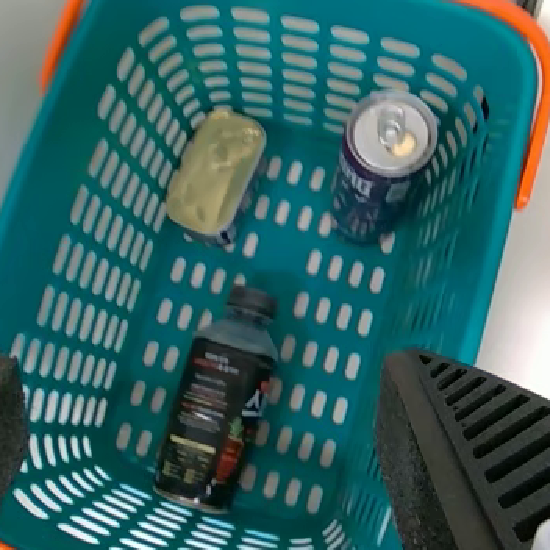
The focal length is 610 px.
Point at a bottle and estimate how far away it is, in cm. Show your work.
Position in the image: (214, 400)
Opposite edges: (188, 504), (254, 289)
Size in the image = sqrt((254 - 188)**2 + (504 - 289)**2) = 225 px
Actual size ~ 16.2 cm
Depth = focal length * actual size / size in the image = 610 * 16.2 / 225 = 43.9 cm
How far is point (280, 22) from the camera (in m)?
0.41
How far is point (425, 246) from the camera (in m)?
0.44
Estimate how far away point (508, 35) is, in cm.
33.0
